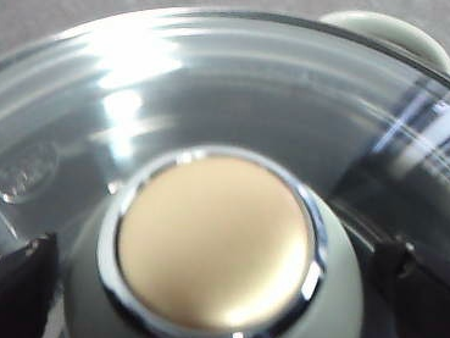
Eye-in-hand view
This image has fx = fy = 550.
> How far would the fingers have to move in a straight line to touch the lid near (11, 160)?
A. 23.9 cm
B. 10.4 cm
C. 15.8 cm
B. 10.4 cm
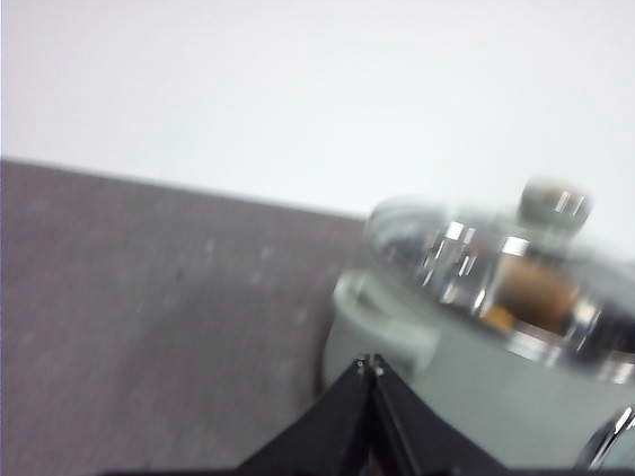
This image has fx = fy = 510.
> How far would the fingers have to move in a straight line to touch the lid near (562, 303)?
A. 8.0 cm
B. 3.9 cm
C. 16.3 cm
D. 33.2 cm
D. 33.2 cm
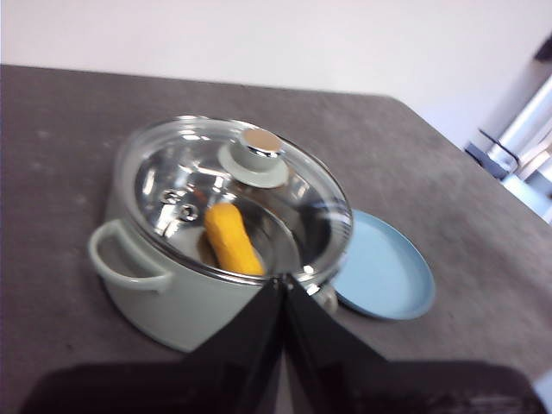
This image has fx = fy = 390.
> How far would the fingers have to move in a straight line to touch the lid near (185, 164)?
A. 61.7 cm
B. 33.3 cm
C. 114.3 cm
B. 33.3 cm
